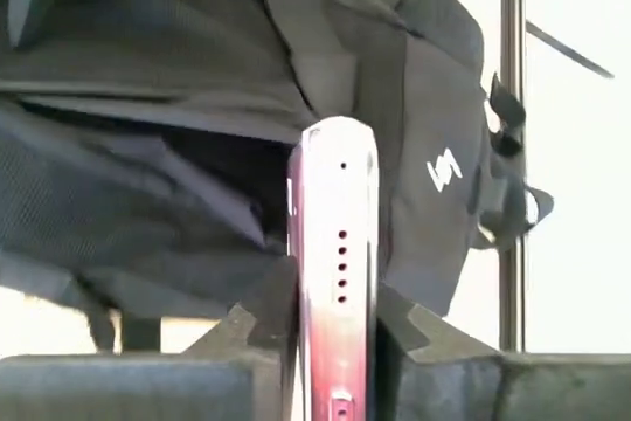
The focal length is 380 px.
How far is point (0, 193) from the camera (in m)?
0.21
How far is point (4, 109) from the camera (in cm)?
20.3
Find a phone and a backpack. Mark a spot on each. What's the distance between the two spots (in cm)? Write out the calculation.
Phone: at (333, 164), depth: about 6.8 cm
Backpack: at (110, 112), depth: about 21.1 cm
Difference in the image plane: about 11.5 cm
Depth difference = 21.1 - 6.8 = 14.3 cm
Distance = sqrt(difference in the image plane^2 + depth difference^2) = sqrt(11.5^2 + 14.3^2) = 18.4 cm
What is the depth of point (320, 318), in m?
0.07
